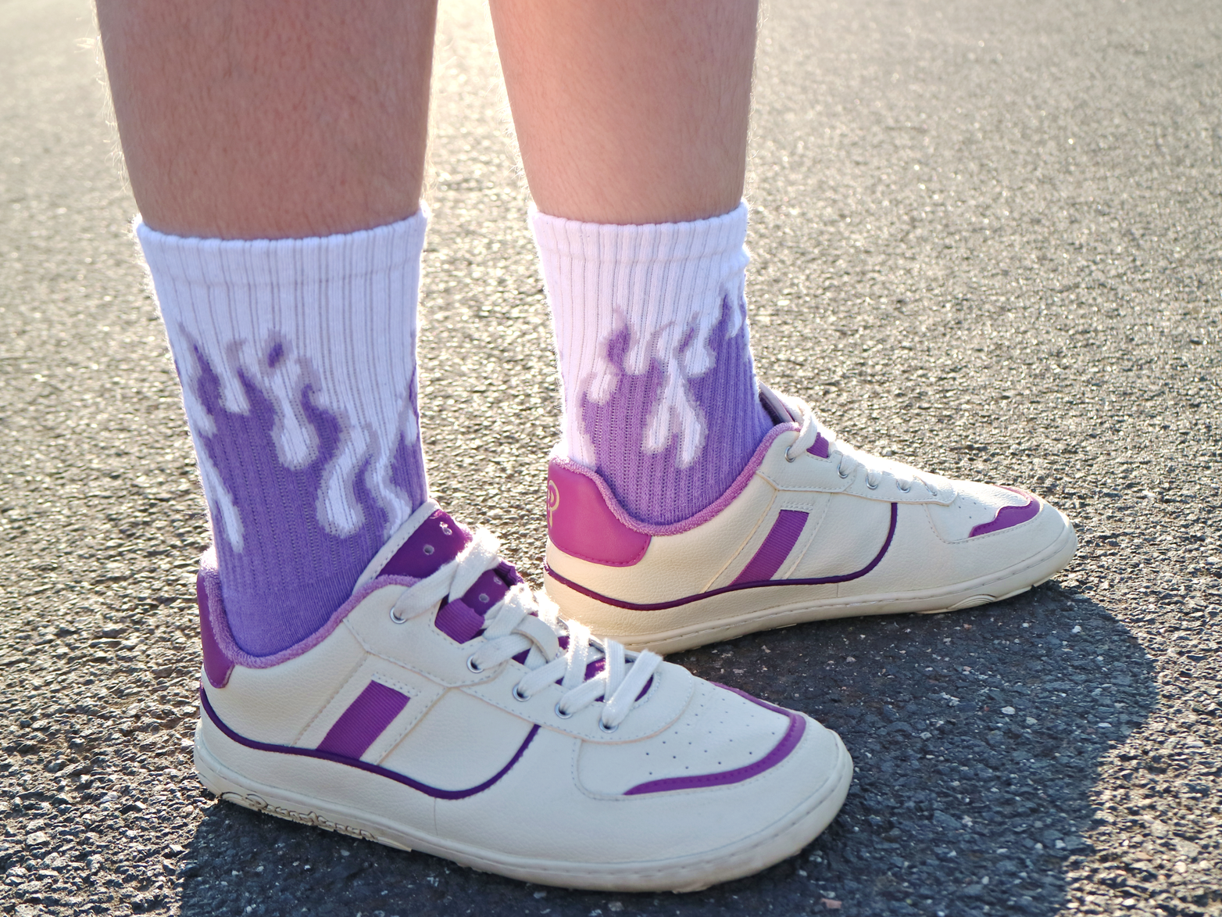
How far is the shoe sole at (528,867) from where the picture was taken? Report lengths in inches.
About 31.0 in.
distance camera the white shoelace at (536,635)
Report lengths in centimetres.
About 80.8 cm.
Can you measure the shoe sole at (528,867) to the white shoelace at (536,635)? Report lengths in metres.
About 0.098 m.
